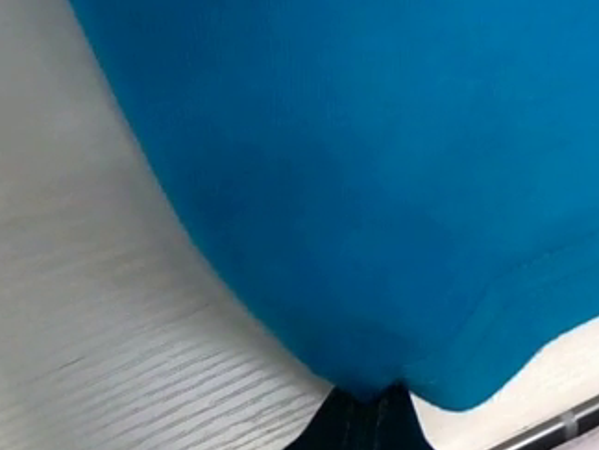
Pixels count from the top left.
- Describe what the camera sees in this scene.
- A large piece of blue fabric with a stitched hem fills most of the view. It lies over a pale surface with a wood-grain pattern, and dark gripper tips meet its edge at the bottom. A dark and silvery strip shows in the lower right corner.
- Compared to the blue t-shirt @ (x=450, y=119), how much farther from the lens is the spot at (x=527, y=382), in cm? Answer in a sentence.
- Along the optical axis, the spot at (x=527, y=382) is offset behind the blue t-shirt @ (x=450, y=119) by 6.7 cm.
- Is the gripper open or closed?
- The gripper looks closed, with its tips together at the edge of the fabric.
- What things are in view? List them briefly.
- Blue fabric, pale wood-grain surface, dark gripper tips, dark and silvery strip
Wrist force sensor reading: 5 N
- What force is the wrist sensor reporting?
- The wrist sensor is reporting a force of 5 N.
